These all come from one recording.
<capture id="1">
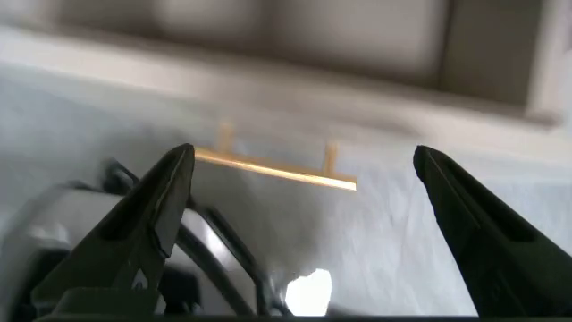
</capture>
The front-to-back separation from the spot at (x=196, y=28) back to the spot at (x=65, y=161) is 382 millimetres.
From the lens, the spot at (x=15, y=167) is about 726 millimetres away.
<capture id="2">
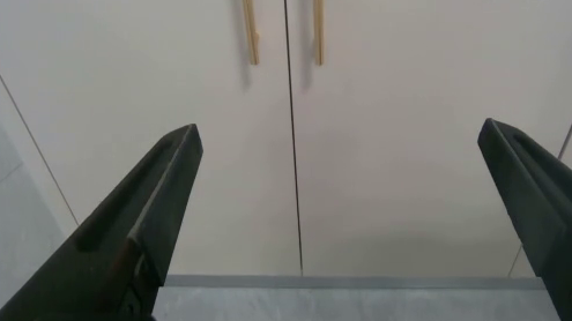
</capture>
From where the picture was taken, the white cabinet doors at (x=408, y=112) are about 514 millimetres away.
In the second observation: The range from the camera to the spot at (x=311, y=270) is 725 millimetres.
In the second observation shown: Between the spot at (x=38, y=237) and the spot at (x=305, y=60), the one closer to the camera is the spot at (x=305, y=60).
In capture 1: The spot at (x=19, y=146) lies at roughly 719 millimetres from the camera.
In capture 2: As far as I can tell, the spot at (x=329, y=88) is 502 millimetres from the camera.
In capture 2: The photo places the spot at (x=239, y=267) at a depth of 729 millimetres.
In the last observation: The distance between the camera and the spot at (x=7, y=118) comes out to 568 millimetres.
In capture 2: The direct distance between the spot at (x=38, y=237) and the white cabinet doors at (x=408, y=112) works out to 640 millimetres.
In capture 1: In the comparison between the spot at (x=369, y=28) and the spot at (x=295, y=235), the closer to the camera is the spot at (x=369, y=28).
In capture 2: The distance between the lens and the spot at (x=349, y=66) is 481 millimetres.
